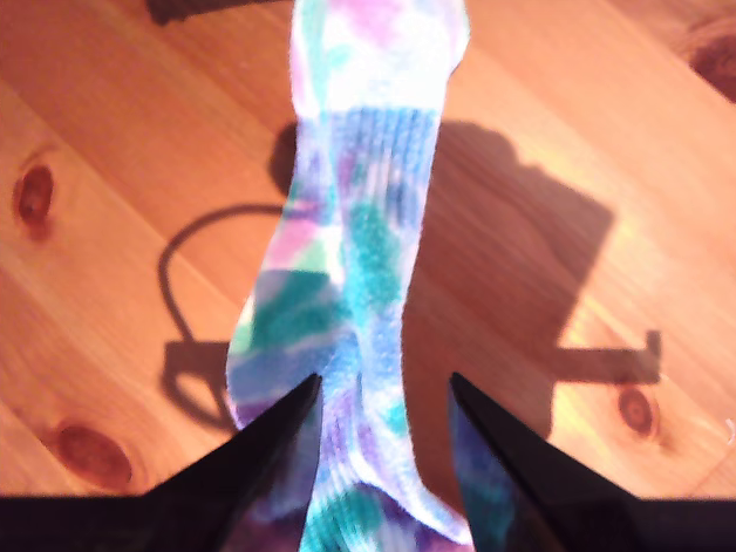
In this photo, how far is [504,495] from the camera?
9.0 cm

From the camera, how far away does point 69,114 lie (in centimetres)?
22.3

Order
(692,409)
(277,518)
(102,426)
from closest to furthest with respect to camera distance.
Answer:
(277,518) < (692,409) < (102,426)

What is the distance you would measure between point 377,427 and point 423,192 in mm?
75

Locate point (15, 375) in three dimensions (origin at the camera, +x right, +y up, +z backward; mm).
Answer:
(-143, -40, -219)

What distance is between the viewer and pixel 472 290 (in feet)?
0.669

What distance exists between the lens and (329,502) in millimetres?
195

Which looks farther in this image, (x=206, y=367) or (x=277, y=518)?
(x=206, y=367)

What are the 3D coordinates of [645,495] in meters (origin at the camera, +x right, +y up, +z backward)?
(0.101, -0.080, -0.194)

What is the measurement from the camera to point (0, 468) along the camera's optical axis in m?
0.218

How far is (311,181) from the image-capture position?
0.194 m

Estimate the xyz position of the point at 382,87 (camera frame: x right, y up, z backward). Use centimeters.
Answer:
(0.4, 5.8, -16.3)

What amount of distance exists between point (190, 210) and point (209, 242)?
0.050 ft

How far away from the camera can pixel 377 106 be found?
0.164m

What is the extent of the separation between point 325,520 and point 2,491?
0.438 ft

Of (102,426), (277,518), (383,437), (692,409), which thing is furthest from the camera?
(102,426)

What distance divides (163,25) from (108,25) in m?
0.024

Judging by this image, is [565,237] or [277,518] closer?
[277,518]

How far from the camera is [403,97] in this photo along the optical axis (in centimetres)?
16.4

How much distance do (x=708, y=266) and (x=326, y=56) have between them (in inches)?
6.13

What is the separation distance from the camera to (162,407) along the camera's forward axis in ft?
0.698

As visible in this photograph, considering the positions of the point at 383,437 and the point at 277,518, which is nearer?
the point at 277,518

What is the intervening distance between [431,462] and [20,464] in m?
0.165
